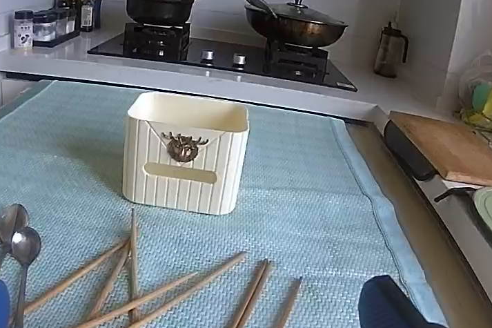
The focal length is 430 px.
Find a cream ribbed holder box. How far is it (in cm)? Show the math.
Pixel: (183, 145)
Edge pixels: (125, 144), (243, 161)
Size in the image = √((243 − 125)² + (161 − 144)²) = 119 px
Physical size ≈ 15.9 cm
Distance from the camera = focal length × physical size ÷ size in the image = 430 × 15.9 ÷ 119 = 57.5 cm
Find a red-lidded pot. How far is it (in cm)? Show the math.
Pixel: (160, 2)
Edge pixels: (126, 1), (194, 1)
Size in the image = 194 − 126 = 68 px
Physical size ≈ 21.2 cm
Distance from the camera = focal length × physical size ÷ size in the image = 430 × 21.2 ÷ 68 = 134.1 cm
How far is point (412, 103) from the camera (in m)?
1.072
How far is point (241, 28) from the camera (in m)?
1.552
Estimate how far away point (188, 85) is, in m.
1.058
